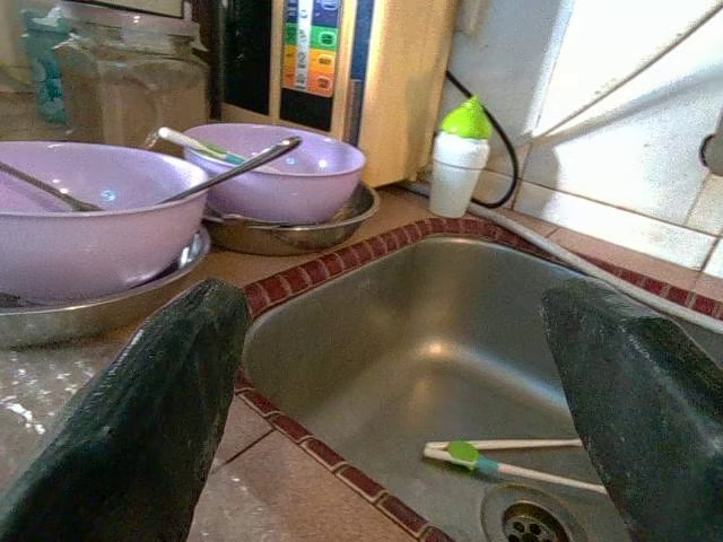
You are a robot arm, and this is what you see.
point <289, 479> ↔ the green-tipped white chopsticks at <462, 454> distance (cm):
25
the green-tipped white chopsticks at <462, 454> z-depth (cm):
38
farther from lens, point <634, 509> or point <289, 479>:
point <289, 479>
